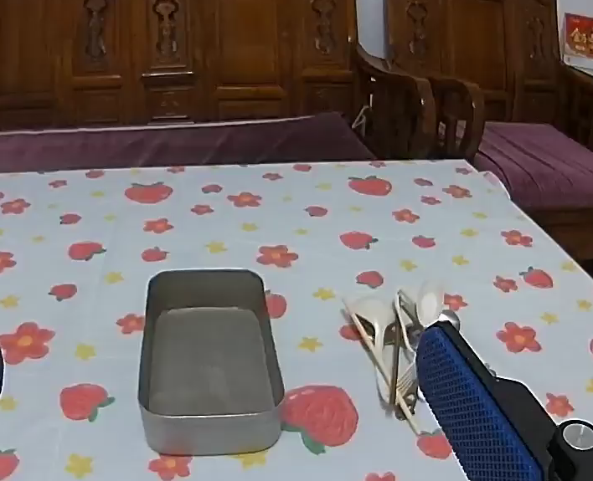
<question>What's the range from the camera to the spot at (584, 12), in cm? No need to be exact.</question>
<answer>162 centimetres</answer>
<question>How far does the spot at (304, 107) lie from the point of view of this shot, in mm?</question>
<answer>1552 millimetres</answer>
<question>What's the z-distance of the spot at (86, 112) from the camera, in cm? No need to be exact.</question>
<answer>144 centimetres</answer>
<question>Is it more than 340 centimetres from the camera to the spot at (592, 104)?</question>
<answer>no</answer>
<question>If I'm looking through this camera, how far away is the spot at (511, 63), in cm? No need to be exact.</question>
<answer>163 centimetres</answer>
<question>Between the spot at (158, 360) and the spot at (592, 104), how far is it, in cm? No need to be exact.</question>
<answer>161 centimetres</answer>
